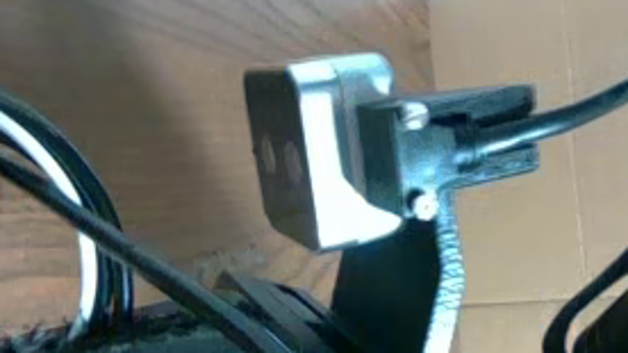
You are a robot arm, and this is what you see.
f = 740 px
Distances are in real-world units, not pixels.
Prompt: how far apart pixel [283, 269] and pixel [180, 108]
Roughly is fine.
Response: 16 cm

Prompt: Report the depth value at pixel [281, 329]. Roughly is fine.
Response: 17 cm

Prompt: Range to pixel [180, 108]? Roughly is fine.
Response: 49 cm

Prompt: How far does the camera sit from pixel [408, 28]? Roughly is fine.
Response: 91 cm

